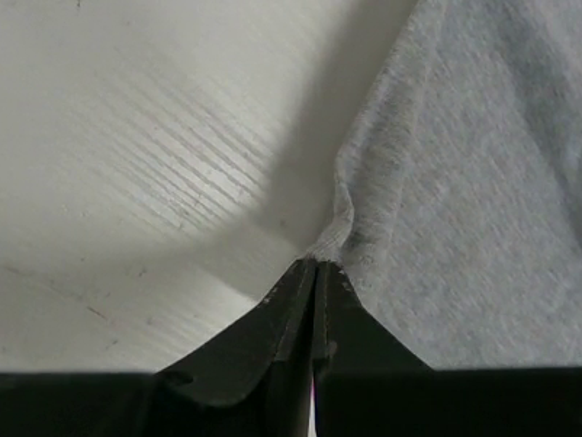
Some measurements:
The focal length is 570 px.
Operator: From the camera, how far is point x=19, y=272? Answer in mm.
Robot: 151
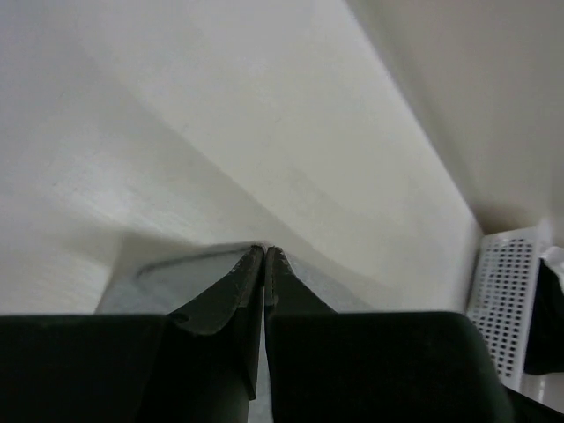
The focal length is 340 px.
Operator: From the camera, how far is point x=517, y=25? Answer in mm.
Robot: 354
